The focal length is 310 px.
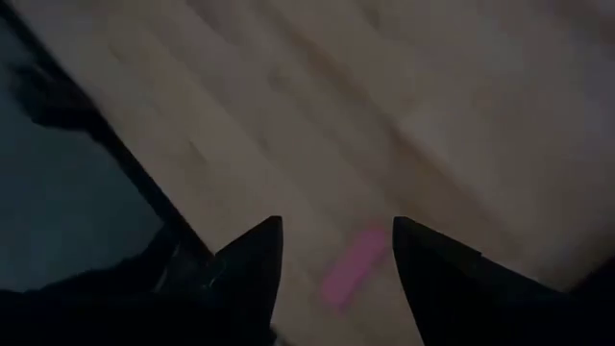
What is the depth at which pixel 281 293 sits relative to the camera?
0.921ft

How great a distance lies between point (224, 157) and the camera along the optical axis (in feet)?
0.99

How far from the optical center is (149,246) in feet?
1.08

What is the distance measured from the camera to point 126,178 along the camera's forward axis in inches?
13.39

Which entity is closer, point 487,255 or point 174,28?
point 487,255

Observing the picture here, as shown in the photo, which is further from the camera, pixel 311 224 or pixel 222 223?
pixel 222 223

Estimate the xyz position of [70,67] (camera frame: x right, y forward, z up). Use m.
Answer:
(-0.287, 0.372, 0.128)

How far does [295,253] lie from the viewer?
27.7 cm

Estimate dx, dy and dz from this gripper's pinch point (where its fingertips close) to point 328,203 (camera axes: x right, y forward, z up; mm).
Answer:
(5, 160, -6)

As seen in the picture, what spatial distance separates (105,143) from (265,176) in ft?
0.66

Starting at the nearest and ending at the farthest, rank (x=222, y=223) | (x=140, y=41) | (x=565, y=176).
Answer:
(x=565, y=176)
(x=222, y=223)
(x=140, y=41)

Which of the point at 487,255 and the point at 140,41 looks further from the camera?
the point at 140,41

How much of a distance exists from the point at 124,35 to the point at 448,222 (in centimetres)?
38.3

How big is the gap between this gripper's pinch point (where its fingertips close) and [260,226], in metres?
0.03

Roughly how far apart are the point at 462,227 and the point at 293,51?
0.674ft

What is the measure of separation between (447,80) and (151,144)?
0.29m

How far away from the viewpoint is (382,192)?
25.5cm

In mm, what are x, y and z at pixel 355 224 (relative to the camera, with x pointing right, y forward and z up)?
(38, 262, -42)

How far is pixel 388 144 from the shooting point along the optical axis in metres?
0.26

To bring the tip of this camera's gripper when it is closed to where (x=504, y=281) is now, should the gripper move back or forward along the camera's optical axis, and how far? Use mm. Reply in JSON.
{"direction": "back", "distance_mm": 46}

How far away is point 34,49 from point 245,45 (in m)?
0.30

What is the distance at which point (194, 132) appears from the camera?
0.32 metres

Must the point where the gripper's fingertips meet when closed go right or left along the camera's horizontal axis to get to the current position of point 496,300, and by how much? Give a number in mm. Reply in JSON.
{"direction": "right", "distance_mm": 23}

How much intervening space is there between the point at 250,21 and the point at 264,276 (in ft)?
0.93

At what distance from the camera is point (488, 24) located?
235 mm

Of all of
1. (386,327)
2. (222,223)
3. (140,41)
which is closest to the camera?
(386,327)

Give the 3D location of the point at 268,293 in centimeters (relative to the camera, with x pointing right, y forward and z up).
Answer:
(-1.1, 8.4, -3.2)
